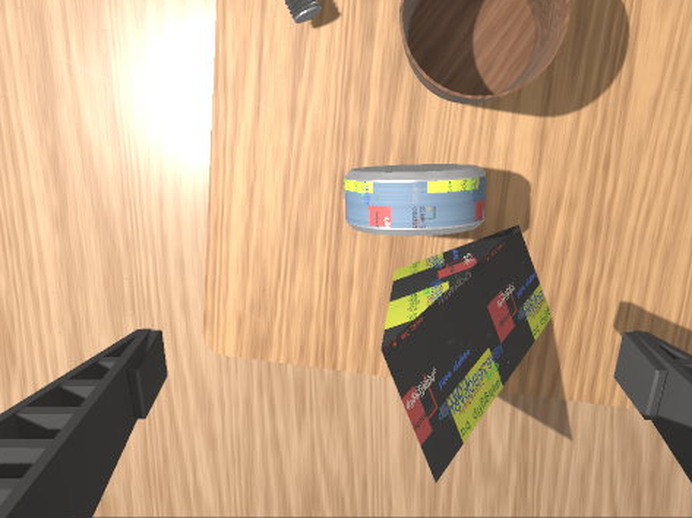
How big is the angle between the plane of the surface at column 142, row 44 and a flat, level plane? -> about 0°
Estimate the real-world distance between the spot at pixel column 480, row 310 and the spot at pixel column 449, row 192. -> about 7.1 centimetres
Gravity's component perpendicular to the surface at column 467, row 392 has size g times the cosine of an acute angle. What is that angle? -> about 59°
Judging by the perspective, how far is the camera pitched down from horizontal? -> about 76°
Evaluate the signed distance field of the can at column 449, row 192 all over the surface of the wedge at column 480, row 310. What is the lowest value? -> about 1.8 centimetres
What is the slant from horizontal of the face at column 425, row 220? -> about 8°
